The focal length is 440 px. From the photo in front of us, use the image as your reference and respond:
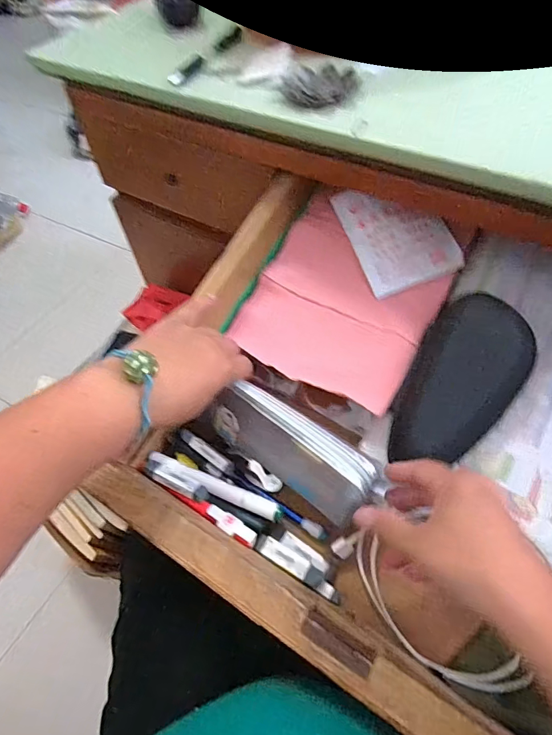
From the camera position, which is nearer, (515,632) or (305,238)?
(515,632)

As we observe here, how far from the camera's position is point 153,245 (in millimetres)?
753

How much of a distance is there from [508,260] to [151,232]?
0.540 m

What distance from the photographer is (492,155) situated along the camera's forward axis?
23.80 inches

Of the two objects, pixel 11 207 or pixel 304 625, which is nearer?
pixel 304 625

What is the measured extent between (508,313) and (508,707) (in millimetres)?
304

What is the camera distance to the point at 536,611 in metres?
0.223

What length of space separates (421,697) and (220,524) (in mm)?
196

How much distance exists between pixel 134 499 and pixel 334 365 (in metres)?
0.220

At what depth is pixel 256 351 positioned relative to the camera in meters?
0.445

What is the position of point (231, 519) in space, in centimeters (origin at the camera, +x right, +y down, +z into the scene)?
(-4.1, 13.8, 39.7)

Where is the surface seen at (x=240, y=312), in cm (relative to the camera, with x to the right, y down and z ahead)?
(-3.7, -5.8, 46.5)

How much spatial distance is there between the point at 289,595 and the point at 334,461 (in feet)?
0.353

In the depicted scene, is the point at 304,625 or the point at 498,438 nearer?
the point at 304,625

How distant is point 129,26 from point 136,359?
0.488m

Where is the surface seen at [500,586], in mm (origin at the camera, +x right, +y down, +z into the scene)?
(121, 118, 236)

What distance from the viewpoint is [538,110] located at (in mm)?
561

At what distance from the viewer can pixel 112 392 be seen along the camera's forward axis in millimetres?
296

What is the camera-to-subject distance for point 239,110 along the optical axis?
1.378 ft

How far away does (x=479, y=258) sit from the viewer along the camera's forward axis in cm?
45.7

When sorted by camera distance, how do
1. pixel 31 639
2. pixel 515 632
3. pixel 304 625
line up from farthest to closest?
pixel 31 639 → pixel 304 625 → pixel 515 632

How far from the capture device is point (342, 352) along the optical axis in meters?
0.440

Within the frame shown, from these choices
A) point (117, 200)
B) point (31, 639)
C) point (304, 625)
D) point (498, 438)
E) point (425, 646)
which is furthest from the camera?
point (31, 639)
